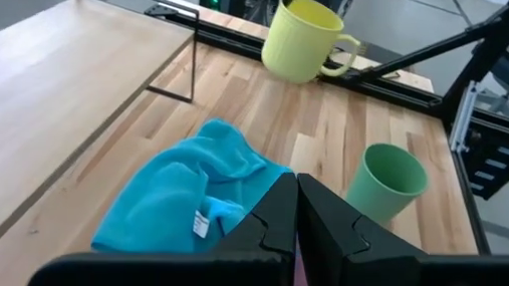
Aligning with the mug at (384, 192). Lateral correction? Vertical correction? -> right: 127 mm, down: 148 mm
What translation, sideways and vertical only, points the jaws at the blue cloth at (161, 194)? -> left: 151 mm, down: 158 mm
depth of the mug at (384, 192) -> 396 mm
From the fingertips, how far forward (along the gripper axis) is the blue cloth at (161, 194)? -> 263 mm
